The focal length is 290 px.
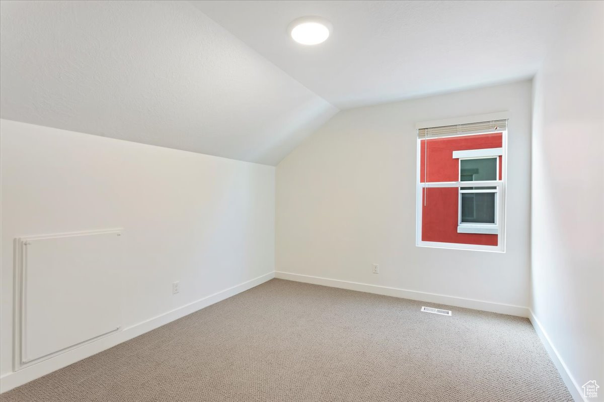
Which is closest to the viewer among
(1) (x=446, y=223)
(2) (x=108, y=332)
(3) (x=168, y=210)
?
(2) (x=108, y=332)

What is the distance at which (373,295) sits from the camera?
377 cm

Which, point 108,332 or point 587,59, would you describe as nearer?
point 587,59

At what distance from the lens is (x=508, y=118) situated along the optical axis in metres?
3.11

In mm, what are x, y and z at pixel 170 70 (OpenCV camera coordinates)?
(-971, -963, 2164)

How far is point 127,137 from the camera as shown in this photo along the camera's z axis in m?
2.51

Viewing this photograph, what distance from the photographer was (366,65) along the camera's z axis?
105 inches

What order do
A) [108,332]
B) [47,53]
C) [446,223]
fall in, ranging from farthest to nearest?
[446,223]
[108,332]
[47,53]

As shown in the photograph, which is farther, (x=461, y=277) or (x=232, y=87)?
(x=461, y=277)

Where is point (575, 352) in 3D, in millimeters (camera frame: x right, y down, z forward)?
(1697, 943, 1824)

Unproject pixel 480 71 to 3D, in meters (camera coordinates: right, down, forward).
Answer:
(1.71, -1.24, 2.82)

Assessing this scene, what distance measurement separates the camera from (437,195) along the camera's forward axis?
3.65 meters

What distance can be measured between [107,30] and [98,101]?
0.57 meters

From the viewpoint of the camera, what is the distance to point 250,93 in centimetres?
284

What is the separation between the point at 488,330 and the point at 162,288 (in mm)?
3139

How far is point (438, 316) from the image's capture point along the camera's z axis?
3100 millimetres

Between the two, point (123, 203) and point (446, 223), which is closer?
point (123, 203)

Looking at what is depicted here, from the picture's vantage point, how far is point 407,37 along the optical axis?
2.21 meters

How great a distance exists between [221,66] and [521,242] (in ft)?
11.1

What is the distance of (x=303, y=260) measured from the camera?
4.38 metres

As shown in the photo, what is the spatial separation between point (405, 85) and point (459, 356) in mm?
2609

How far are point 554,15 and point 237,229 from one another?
3.55 metres

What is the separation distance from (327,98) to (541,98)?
6.83 feet
